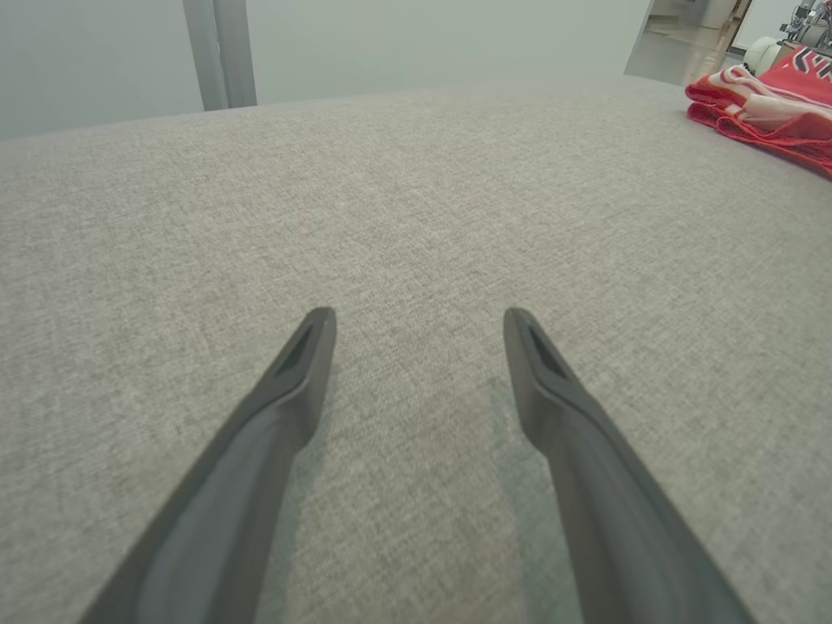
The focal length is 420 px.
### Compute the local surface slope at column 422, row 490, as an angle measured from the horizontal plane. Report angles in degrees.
0

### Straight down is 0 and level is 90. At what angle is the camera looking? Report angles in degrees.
47

